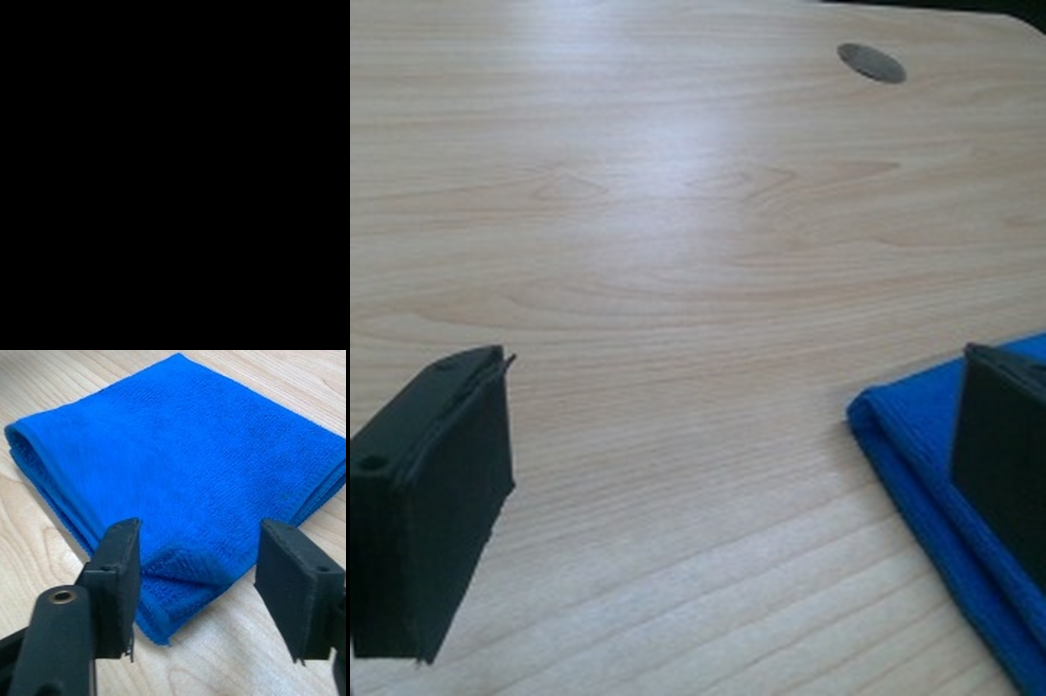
**Question:** What's the distance from my viewpoint to the spot at <1003, 155>?
Options: 39 cm | 18 cm | 58 cm | 26 cm
**Answer:** 39 cm

**Question:** Is the spot at <830, 662> located more distant from the camera compared to the spot at <624, 195>?
Options: Yes | No
**Answer:** No

**Question:** Is the spot at <563, 613> or is the spot at <594, 474> the farther one from the camera?
Options: the spot at <594, 474> | the spot at <563, 613>
**Answer:** the spot at <594, 474>

**Question:** What's the range from the camera to the spot at <627, 439>?
Options: 9 cm | 19 cm
**Answer:** 19 cm

